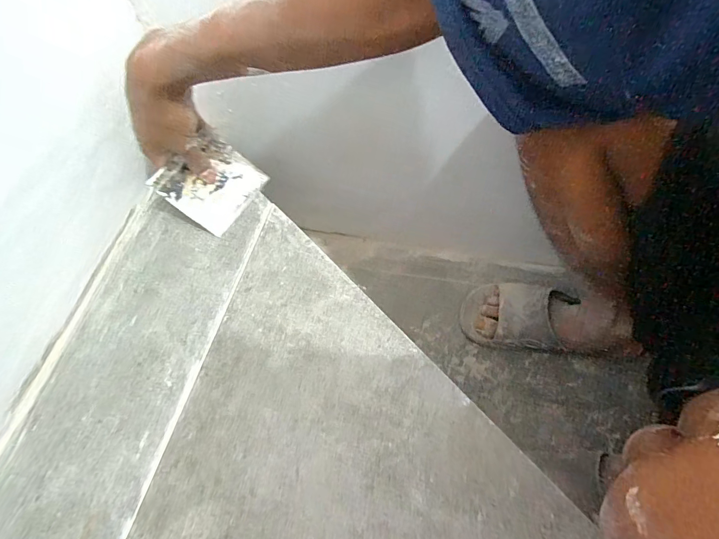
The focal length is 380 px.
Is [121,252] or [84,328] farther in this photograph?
[121,252]

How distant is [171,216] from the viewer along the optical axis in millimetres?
433

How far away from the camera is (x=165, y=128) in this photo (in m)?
0.349

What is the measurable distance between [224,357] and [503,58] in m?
0.327

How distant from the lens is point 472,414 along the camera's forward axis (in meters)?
0.315

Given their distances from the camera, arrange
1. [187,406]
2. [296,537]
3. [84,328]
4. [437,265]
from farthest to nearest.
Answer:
[437,265] → [84,328] → [187,406] → [296,537]

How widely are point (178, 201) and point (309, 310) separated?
18.9 cm

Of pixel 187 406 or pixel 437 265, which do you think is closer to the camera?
pixel 187 406

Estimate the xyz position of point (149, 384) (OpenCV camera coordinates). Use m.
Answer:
(-0.190, 0.104, 0.340)

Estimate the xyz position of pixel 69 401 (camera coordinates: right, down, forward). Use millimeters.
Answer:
(-258, 117, 334)

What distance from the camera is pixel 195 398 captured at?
1.083ft

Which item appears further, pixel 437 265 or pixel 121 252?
pixel 437 265

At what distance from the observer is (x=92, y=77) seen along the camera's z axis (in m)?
0.422

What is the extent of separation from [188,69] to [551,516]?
0.446 m

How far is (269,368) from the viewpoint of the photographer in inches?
13.31

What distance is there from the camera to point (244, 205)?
1.427 feet

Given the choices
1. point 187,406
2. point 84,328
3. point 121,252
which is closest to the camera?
point 187,406

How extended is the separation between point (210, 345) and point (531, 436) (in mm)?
434

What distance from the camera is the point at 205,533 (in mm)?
281

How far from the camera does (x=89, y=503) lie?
0.971 ft

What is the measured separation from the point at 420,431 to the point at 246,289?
21.3cm

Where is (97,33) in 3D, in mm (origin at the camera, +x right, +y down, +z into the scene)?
(-282, -254, 404)

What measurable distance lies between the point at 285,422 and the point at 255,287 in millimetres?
137
